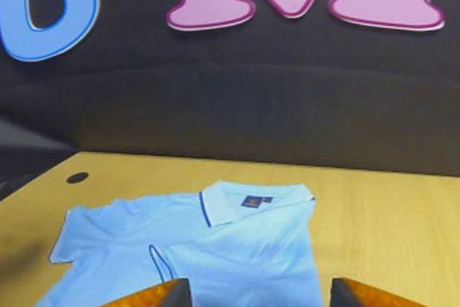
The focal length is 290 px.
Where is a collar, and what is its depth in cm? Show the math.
Pixel: (223, 198)
Endpoints: (202, 207), (296, 184)
Apparent span = sqrt((296 - 202)^2 + (207 - 184)^2) = 97 px
Physical span ≈ 16.7 cm
Depth = focal length * physical span / apparent span = 290 * 16.7 / 97 = 49.9 cm
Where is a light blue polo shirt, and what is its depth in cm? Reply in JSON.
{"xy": [218, 237], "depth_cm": 39.0}
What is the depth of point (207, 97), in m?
0.466
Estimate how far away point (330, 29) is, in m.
0.340
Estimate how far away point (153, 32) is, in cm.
37.8
